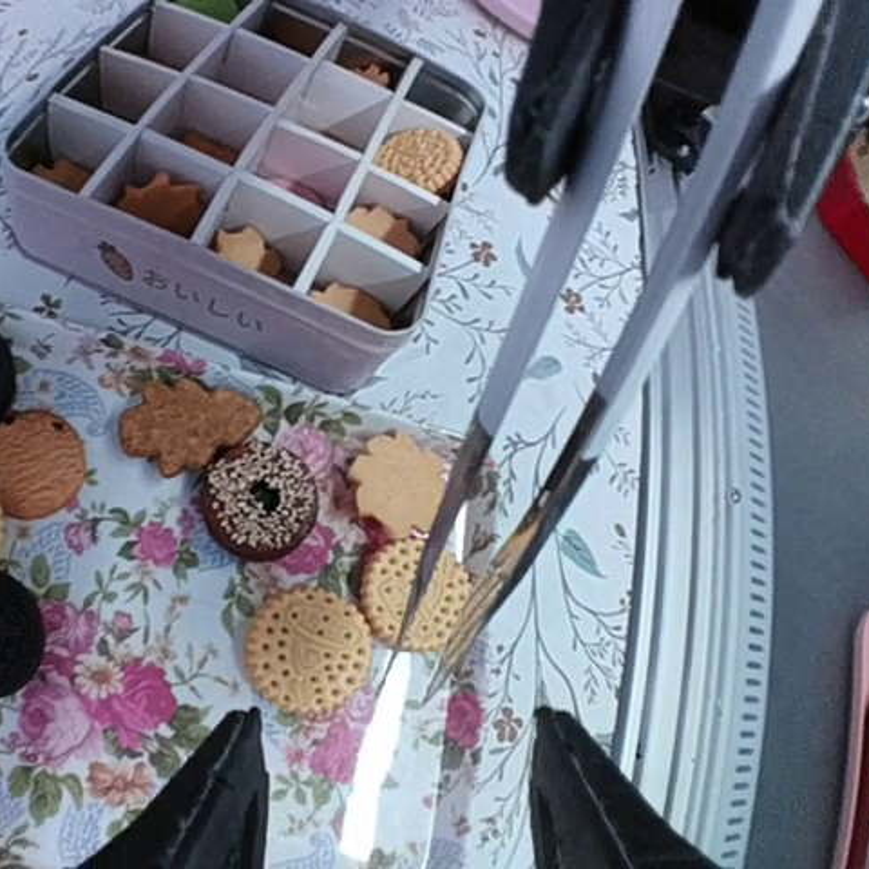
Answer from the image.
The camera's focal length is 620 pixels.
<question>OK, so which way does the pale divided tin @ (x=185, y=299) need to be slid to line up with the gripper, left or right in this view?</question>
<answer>right</answer>
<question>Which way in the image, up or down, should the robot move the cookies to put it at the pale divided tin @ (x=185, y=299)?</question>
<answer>up</answer>
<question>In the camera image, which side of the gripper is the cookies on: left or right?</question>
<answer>left</answer>
